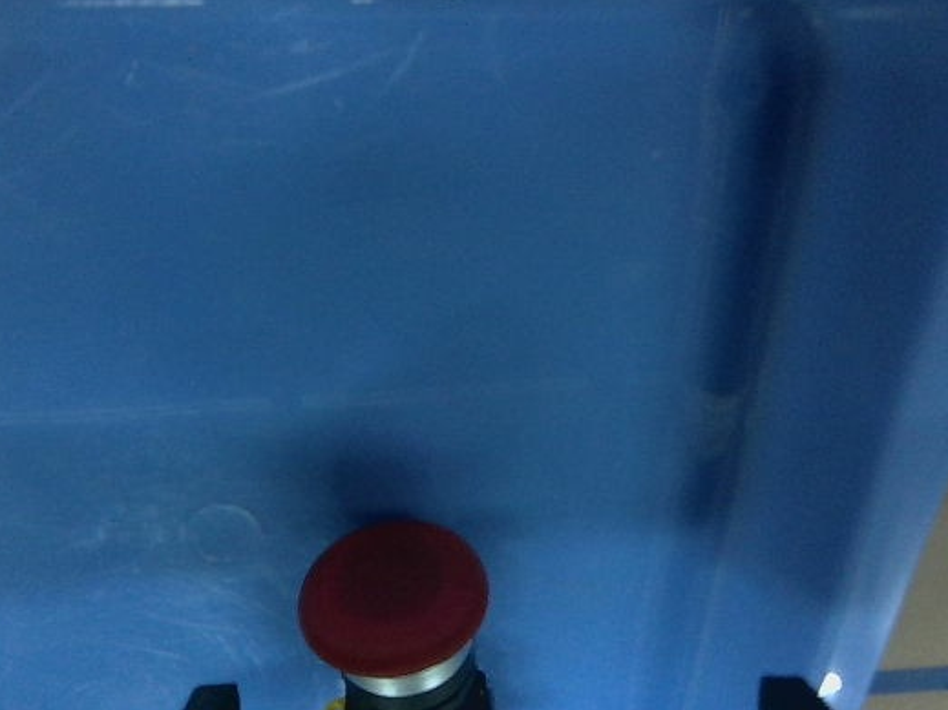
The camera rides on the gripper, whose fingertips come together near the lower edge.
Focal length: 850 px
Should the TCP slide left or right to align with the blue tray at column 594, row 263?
right
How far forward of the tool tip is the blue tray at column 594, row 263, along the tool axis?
0.3 in
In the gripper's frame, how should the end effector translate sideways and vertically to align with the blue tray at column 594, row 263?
right by 0.8 in, up by 3.2 in
